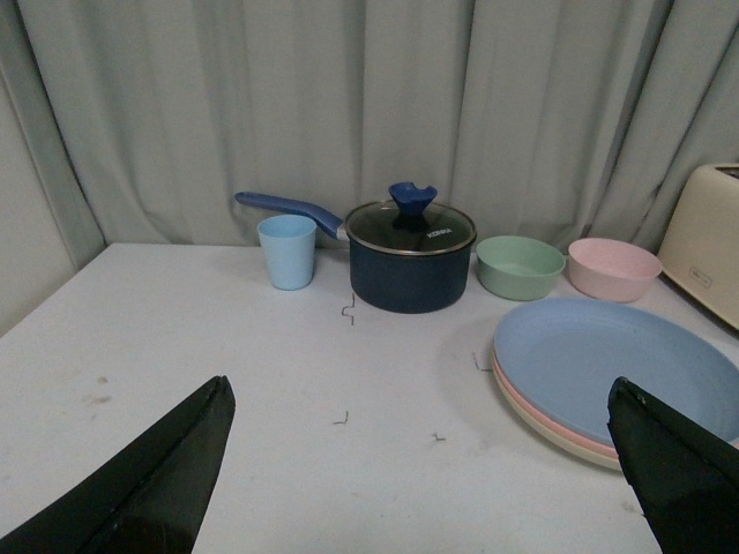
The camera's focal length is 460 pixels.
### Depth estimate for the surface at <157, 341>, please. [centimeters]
53.1 cm

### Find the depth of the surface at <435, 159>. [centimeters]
62.9 cm

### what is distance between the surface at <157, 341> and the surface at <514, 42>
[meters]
0.541 m

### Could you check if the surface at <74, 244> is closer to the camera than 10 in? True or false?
false

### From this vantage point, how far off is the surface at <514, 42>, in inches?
21.0 in

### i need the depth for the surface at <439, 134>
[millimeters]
608 mm

